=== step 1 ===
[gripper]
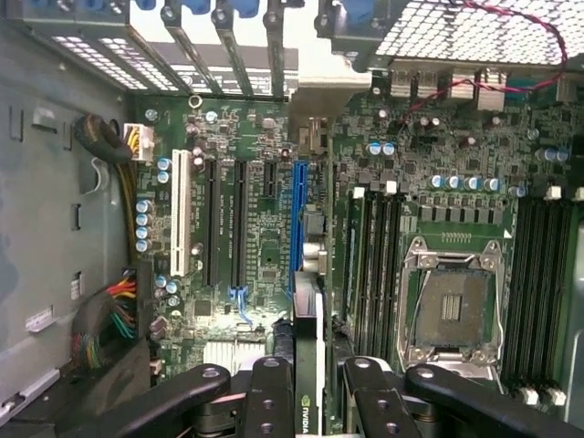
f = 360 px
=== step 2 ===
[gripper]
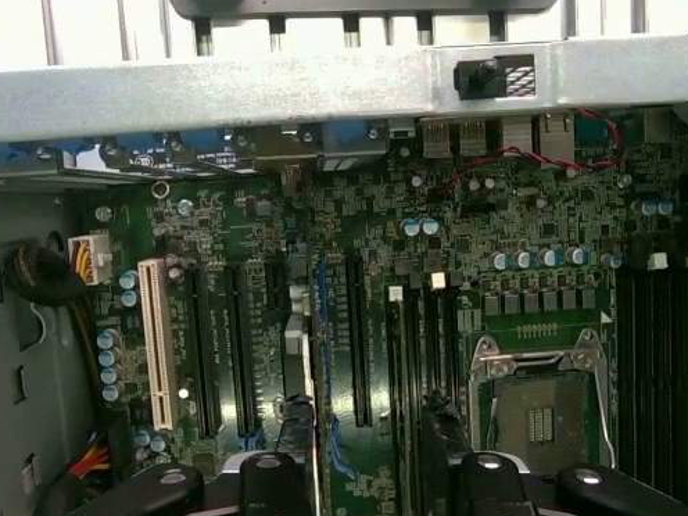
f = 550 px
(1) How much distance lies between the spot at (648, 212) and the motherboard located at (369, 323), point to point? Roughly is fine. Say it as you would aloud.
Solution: sixteen centimetres
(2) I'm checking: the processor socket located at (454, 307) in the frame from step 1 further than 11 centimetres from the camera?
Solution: yep
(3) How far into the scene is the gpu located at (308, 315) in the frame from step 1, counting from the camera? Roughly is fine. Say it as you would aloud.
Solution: thirteen centimetres
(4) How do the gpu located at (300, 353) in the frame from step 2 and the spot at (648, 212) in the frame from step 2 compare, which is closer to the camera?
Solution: the gpu located at (300, 353) in the frame from step 2
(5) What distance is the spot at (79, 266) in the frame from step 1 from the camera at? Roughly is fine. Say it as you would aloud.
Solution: twenty centimetres
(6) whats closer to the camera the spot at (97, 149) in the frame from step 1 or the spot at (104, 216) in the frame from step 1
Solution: the spot at (97, 149) in the frame from step 1
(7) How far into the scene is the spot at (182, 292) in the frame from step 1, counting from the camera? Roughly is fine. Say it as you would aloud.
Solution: twenty-six centimetres
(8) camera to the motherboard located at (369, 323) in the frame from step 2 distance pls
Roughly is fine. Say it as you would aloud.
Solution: twenty-nine centimetres
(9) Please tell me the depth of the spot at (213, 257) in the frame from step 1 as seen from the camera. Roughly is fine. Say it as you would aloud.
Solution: twenty-six centimetres
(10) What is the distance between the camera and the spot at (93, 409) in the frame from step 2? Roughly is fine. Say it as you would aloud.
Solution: twenty-nine centimetres
